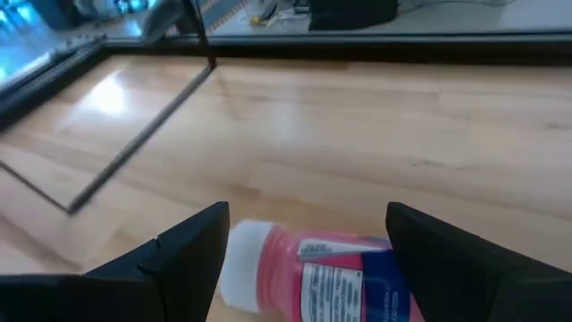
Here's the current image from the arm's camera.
Prompt: need to line up on the pinkish bottle, how much each way
Report lengths in metres. Roughly is fine.
Response: right: 0.00 / down: 0.02

Prompt: Sighting down the gripper, is the white cap within 0.01 meters of that line?
Response: no

